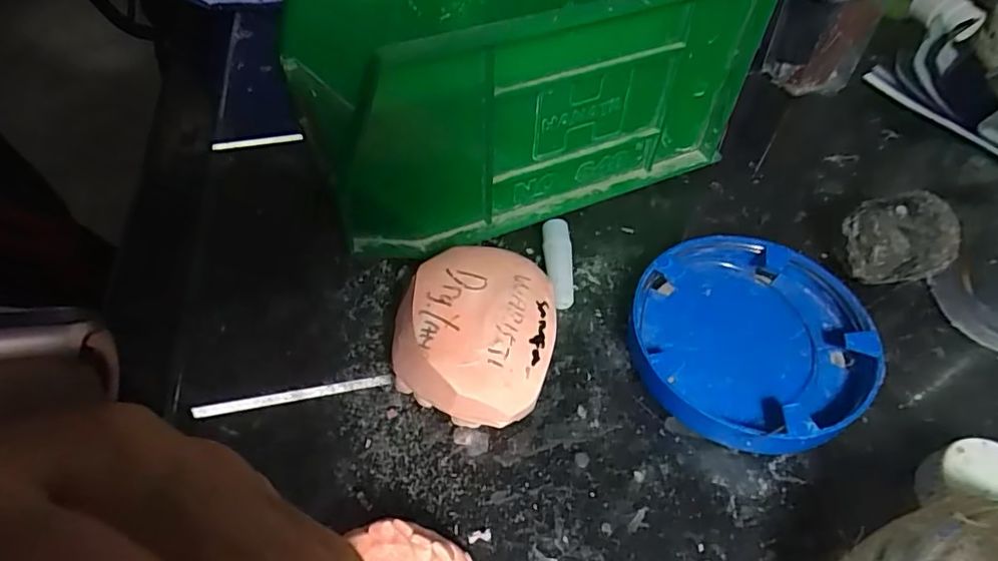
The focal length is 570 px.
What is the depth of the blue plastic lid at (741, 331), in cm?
19.9
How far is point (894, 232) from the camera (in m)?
0.199
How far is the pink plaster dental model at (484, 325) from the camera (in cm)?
19.0
